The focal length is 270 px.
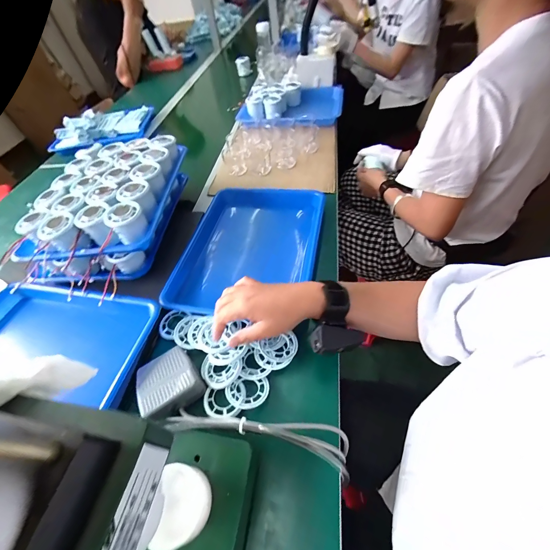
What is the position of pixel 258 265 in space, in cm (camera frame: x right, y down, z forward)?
(-4.8, -2.6, 78.2)

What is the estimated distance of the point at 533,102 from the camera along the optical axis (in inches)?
18.68

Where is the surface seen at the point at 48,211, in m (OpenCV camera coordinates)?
(-0.392, -0.110, 0.469)

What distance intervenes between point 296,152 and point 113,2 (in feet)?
4.422

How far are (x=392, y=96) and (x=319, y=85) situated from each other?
538 mm

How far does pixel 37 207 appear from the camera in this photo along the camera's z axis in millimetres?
485

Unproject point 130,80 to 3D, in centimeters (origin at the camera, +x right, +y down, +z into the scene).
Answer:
(-74.4, -100.1, 139.2)

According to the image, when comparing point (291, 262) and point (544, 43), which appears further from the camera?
point (291, 262)

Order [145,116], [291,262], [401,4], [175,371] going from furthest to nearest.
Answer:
1. [401,4]
2. [145,116]
3. [291,262]
4. [175,371]

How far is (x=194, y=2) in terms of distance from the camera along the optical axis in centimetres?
194.5

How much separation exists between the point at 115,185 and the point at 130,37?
4.293 feet

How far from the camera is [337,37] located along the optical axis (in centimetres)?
108.7

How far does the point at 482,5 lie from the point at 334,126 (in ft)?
1.296

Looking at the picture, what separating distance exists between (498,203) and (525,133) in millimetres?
139

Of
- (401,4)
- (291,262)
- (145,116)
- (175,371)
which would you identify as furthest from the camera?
(401,4)

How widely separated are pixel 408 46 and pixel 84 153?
4.398 ft

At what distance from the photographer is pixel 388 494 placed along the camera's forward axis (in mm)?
406

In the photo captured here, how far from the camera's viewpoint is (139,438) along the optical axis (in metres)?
0.131

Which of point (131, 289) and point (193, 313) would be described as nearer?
point (193, 313)

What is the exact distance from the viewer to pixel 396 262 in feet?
2.511

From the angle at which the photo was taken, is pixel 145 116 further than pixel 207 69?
No

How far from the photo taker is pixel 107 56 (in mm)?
1453

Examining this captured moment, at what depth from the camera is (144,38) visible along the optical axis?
1449 mm
